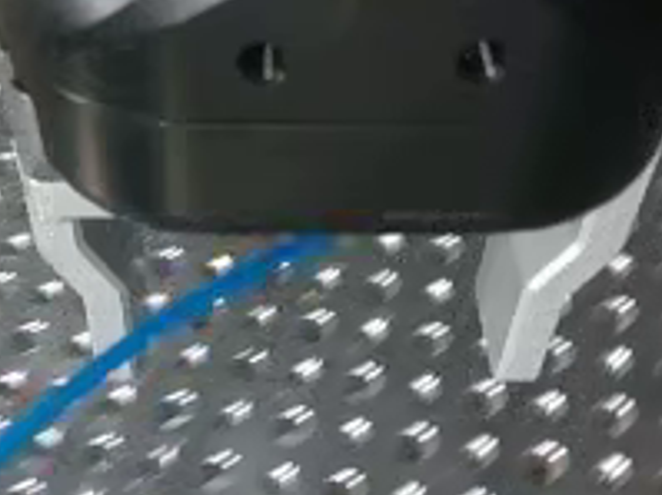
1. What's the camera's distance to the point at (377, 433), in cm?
Approximately 23.1 cm.
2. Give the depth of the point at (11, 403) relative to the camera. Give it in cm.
23.6 cm or so.
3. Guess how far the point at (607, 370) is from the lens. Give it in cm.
I'd say 24.2 cm.
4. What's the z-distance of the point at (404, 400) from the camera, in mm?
I'd say 237 mm.
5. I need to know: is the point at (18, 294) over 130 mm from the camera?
Yes.
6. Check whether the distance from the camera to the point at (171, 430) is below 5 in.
No.
